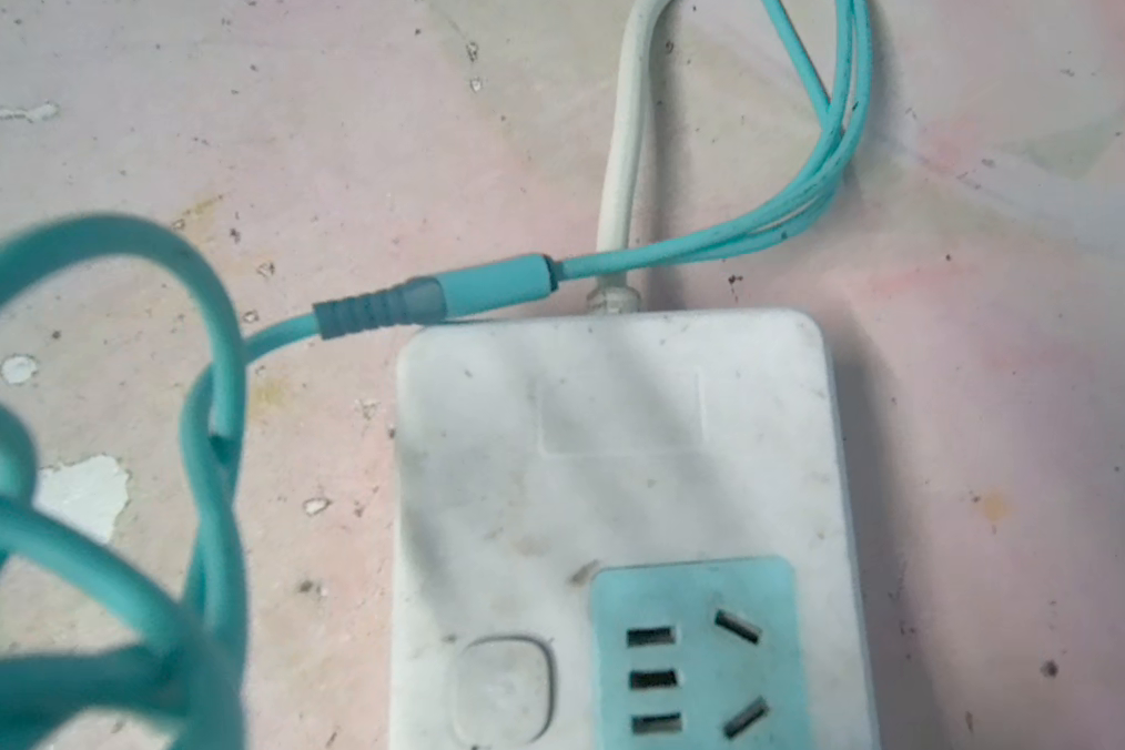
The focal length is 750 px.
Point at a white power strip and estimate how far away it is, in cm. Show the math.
Position in the image: (621, 485)
Edge pixels: (390, 710), (865, 652)
Size in pixels = sqrt((865 - 390)^2 + (710 - 652)^2) = 479 px
Real size ≈ 7.6 cm
Depth = focal length * real size / size in pixels = 750 * 7.6 / 479 = 11.9 cm
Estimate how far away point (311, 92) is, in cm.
17.9
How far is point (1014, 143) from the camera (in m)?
0.184
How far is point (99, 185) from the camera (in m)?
0.170
